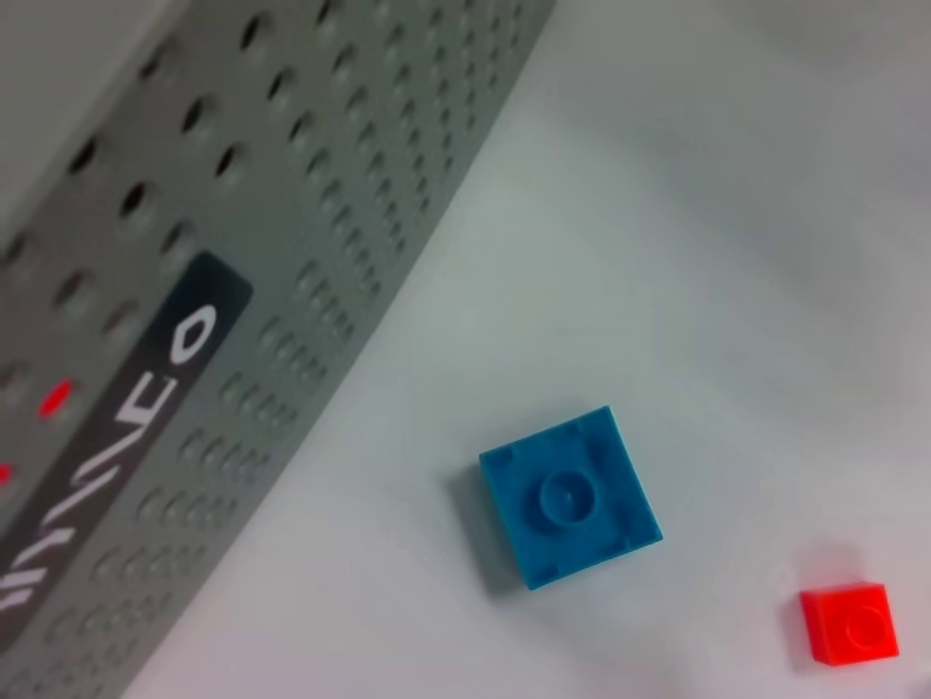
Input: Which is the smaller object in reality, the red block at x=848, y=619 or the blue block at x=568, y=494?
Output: The red block.
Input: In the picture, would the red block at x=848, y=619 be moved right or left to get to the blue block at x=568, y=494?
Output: Left.
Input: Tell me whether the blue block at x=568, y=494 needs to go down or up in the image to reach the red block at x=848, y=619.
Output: Down.
